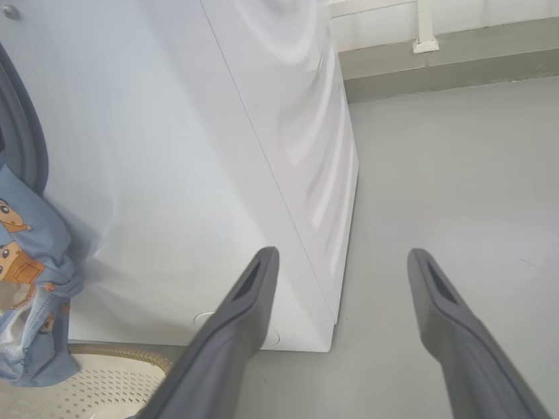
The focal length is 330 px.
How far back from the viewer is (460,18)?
986mm

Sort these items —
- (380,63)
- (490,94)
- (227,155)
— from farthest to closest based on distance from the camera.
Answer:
(380,63)
(490,94)
(227,155)

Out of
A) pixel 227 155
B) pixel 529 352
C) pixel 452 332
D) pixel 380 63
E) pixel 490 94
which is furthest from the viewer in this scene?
pixel 380 63

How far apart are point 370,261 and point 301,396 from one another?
0.23 m

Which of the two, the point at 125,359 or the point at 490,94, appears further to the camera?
the point at 490,94

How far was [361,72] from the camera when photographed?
0.96m

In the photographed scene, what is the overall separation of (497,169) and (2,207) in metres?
0.72

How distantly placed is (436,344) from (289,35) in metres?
0.35

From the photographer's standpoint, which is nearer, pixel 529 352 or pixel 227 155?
pixel 227 155

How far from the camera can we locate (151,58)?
0.631ft

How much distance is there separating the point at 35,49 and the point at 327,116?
344 millimetres

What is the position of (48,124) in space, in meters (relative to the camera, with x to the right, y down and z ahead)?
(-0.172, -0.063, 0.277)

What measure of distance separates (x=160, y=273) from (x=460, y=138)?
2.203 ft

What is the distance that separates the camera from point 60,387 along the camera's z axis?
1.531 feet

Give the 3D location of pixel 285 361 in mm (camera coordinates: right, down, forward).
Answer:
(7, 217, 458)

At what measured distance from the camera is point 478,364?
0.196 ft

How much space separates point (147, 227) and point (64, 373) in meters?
0.26

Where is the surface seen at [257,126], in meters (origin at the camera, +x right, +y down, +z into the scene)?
(-0.016, -0.066, 0.272)

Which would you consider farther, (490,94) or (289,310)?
(490,94)

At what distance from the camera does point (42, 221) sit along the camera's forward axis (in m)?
0.34

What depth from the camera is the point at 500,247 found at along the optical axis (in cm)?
46.6

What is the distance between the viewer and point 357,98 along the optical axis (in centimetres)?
97.1

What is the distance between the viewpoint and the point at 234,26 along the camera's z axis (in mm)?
247
